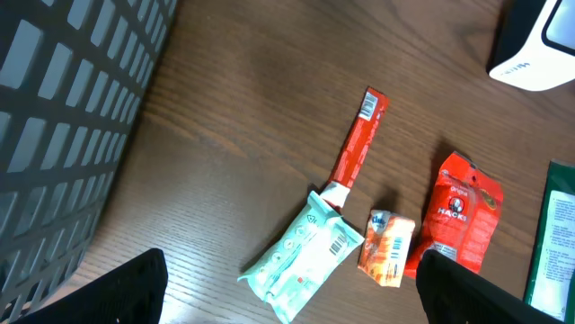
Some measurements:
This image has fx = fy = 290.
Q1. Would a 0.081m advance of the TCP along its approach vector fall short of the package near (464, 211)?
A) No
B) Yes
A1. B

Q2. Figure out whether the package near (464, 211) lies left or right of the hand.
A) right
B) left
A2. A

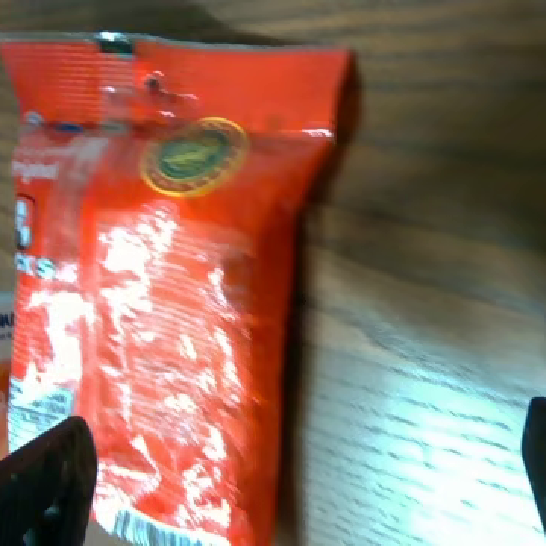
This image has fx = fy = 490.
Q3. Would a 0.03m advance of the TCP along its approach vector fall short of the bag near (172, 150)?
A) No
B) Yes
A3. B

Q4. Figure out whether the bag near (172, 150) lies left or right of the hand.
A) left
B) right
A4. A

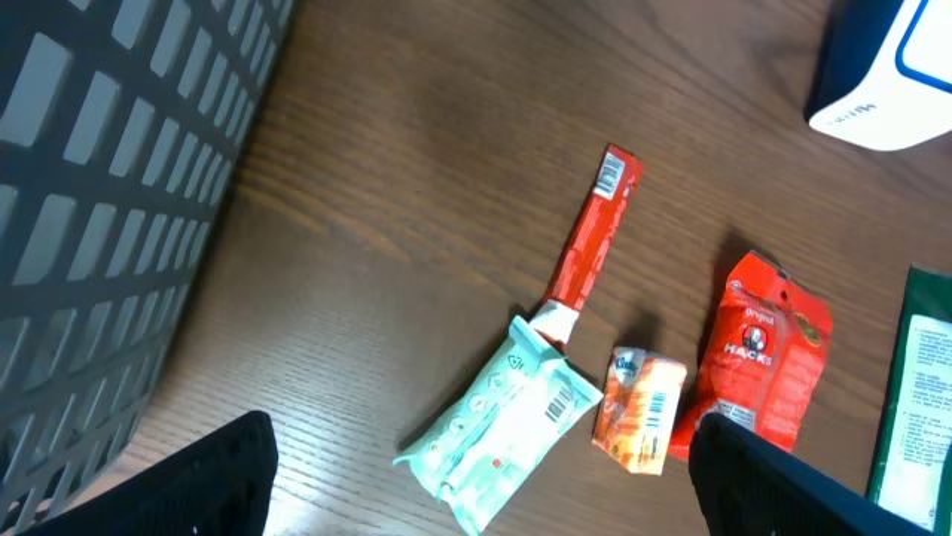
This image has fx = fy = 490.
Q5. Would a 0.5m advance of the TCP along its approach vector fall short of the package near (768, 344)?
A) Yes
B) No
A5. B

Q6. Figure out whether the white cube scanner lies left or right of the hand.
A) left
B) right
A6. B

